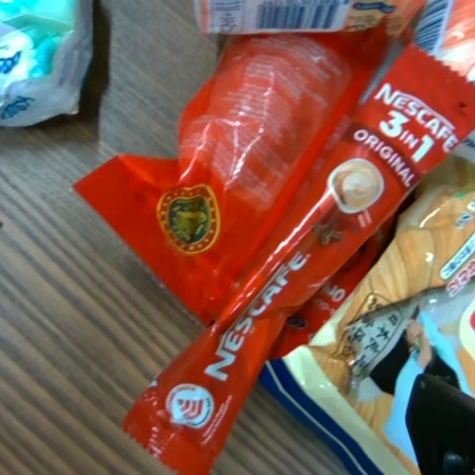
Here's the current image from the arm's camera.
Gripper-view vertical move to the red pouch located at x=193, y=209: Up.
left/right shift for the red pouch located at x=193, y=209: Left 0.3 centimetres.
